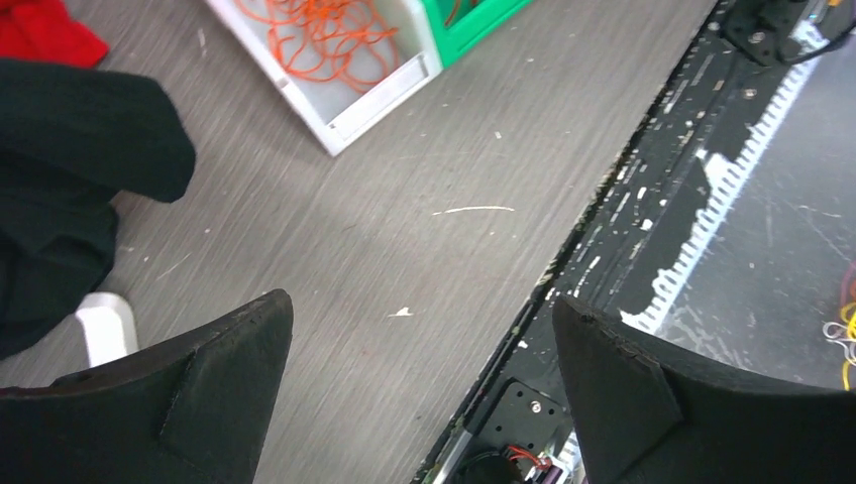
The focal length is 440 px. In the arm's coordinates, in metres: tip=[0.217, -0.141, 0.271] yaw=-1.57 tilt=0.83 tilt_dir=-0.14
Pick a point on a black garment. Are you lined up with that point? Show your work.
Black garment: at (93, 136)
Spot straight below the gripper: (384, 249)
Error right in the picture ≈ -0.145 m
Error up in the picture ≈ 0.066 m
Picture right, in the arm's axes = (cos(yaw), sin(yaw)) = (cos(-1.57), sin(-1.57)) = (0.001, -1.000)
Picture up, in the arm's axes = (-sin(yaw), cos(yaw)) = (1.000, 0.001)
Move = error right × picture right + error up × picture up = -0.145 × (0.001, -1.000) + 0.066 × (1.000, 0.001) = (0.066, 0.145) m
New position = tip + move = (0.217, -0.141) + (0.066, 0.145) = (0.283, 0.004) m
Distance to move = √(0.066² + 0.145²) = 0.159 m
Lined up (within 0.02 m)? 0.159 ≥ 0.02, so no
